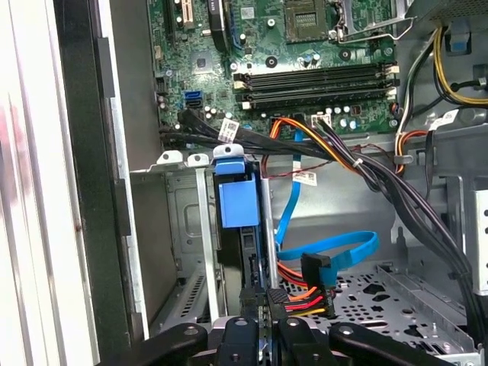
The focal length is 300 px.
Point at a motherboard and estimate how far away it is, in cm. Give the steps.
Location: (252, 62)
Edges: (154, 67), (397, 67)
Size in pixels = 397 − 154 = 243 px
Actual size ≈ 24.1 cm
Distance from the camera = focal length × actual size ÷ size in pixels = 300 × 24.1 ÷ 243 = 29.8 cm
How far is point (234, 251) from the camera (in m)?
0.183
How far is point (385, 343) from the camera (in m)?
0.101
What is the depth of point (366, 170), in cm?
25.5
